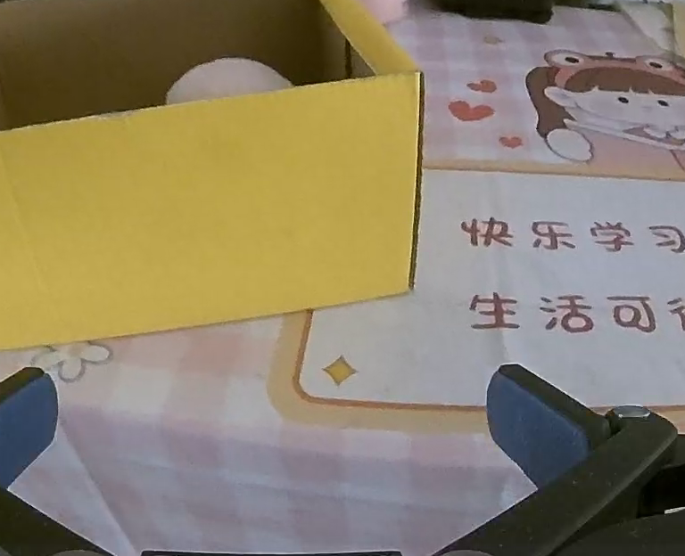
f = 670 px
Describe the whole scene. An open yellow box with a pale rounded object inside sits on a pink and white checked cloth. The cloth is printed with red hearts, a cartoon girl and Chinese writing. The two blue-tipped fingers of a gripper reach in from the bottom corners.
Report the depth value at the yellow cardboard box at x=175, y=212. In m, please. Format: JSON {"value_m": 0.269}
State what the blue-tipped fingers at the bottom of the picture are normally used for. Grasping and holding objects
The spot at x=164, y=324 is less than 0.46 metres from camera, true? Format: JSON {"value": true}
Report the depth difference of the spot at x=169, y=33 with respect to the spot at x=212, y=321. In m, please. Format: JSON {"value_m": 0.101}
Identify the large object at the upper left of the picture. It is an open yellow cardboard box.
depth of the spot at x=466, y=92
In m, please. Format: JSON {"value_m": 0.508}
